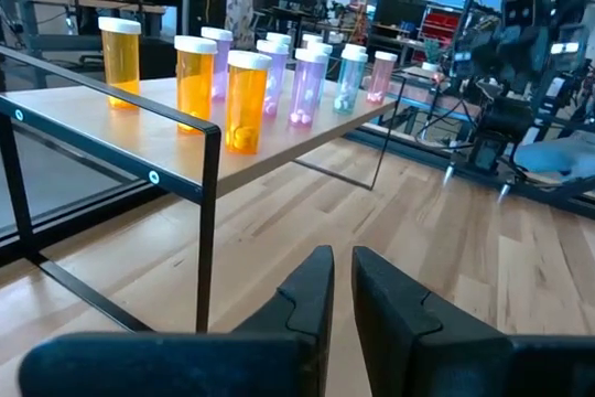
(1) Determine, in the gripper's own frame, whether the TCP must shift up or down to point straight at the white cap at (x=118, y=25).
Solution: You'd move up.
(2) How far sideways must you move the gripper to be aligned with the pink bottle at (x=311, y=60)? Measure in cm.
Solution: Just about 1.4 cm to the left.
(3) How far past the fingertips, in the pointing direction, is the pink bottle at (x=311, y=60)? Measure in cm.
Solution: Around 21.1 cm forward.
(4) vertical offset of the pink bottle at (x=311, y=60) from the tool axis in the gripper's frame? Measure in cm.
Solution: Move the gripper 6.4 cm up.
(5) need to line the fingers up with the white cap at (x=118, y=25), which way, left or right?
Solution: From what I can see, left.
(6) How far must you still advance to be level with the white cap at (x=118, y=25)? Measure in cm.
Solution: About 17.0 cm along the axis.
